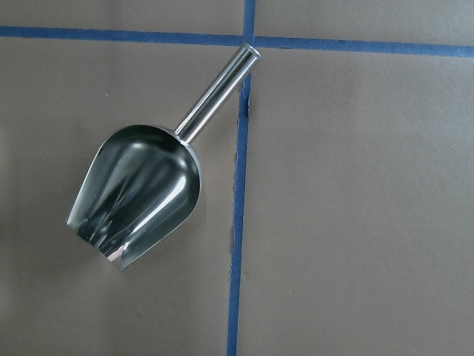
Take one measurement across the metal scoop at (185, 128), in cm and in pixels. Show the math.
Real size ≈ 23.2 cm
Endpoints: (93, 245), (252, 46)
Size in the image = √((252 - 93)² + (245 - 46)²) = 255 px
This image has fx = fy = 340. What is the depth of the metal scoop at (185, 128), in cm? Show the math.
Depth = focal length × real size / size in the image = 340 × 23.2 / 255 = 30.9 cm
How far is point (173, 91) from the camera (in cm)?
33.0
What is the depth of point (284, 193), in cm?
33.7
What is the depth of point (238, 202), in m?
0.339
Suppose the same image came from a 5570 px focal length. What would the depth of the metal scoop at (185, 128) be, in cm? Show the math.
Depth = focal length × real size / size in the image = 5570 × 23.2 / 255 = 506.8 cm
